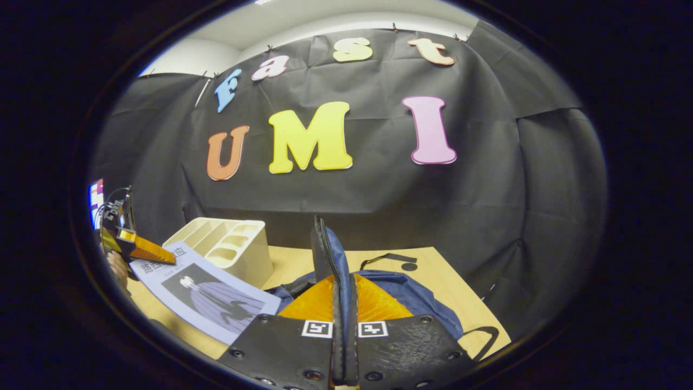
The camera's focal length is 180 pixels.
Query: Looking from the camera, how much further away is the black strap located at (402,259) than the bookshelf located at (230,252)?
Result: about 207 mm
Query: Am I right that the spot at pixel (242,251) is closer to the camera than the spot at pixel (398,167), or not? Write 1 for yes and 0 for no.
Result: 1
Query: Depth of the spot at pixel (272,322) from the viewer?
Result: about 64 mm
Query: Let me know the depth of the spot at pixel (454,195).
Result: about 544 mm
